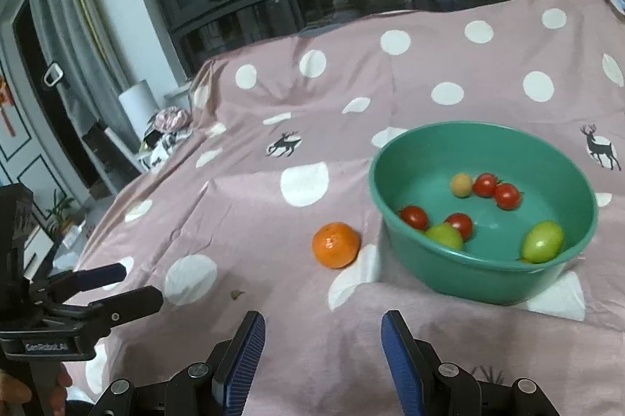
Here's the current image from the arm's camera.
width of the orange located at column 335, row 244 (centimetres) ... 4.3
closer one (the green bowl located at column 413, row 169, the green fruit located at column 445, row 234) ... green fruit
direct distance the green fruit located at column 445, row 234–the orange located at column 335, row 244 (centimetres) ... 9.6
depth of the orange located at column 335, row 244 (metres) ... 0.245
